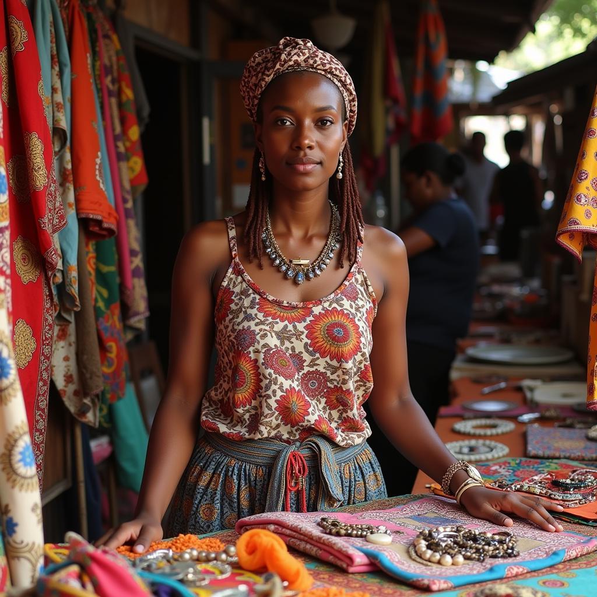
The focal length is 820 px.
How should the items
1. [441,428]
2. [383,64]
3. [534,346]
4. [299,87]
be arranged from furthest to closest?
[383,64] > [534,346] > [441,428] > [299,87]

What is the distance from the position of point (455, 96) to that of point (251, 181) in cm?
1705

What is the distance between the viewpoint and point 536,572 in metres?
1.42

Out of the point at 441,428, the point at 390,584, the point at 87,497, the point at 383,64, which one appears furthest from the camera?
the point at 383,64

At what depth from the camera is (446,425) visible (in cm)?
284

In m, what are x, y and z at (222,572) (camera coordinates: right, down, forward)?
(-0.12, 0.45, 1.33)

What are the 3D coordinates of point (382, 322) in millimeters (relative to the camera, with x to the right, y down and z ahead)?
(207, 58, 2012)

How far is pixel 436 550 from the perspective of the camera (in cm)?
143

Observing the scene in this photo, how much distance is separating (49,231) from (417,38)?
13.7 feet

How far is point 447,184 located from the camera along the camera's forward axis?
4336mm

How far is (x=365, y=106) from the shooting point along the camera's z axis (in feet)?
21.8

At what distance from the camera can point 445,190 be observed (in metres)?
4.34

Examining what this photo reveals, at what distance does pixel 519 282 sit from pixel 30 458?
5928 millimetres

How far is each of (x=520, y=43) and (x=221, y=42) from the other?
358cm

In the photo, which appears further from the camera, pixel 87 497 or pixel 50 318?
pixel 87 497

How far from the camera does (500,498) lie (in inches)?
65.0

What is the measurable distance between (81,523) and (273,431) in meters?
1.82

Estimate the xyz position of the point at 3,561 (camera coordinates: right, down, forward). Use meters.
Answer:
(-0.42, 0.37, 1.17)

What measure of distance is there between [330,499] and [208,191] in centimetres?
430

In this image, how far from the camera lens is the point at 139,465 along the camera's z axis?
12.5 ft

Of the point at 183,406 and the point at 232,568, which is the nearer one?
the point at 232,568

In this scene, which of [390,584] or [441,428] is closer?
[390,584]

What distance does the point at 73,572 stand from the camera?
43.5 inches
